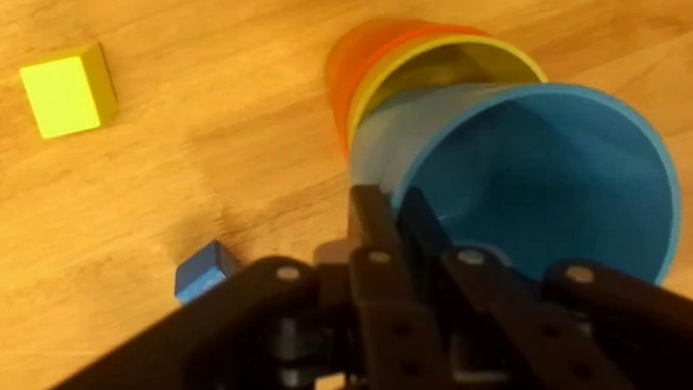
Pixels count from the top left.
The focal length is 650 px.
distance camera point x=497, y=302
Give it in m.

0.112 m

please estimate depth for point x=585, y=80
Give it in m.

0.368 m

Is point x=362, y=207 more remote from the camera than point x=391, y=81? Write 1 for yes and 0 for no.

0

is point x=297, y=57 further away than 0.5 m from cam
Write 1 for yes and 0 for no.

0

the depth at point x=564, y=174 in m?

0.205 m

